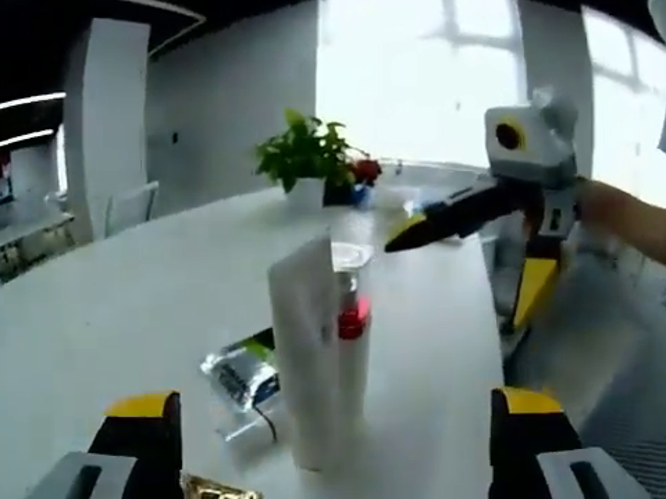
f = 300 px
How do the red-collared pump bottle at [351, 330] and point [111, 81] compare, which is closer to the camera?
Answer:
The red-collared pump bottle at [351, 330] sits closer.
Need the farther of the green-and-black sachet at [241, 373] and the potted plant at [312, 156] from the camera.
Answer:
I think the potted plant.
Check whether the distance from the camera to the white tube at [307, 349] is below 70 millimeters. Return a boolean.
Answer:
False
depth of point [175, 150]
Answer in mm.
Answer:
Its depth is about 2641 millimeters.
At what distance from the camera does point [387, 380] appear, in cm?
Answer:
Around 28.9 centimeters.
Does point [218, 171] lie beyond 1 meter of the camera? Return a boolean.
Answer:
True
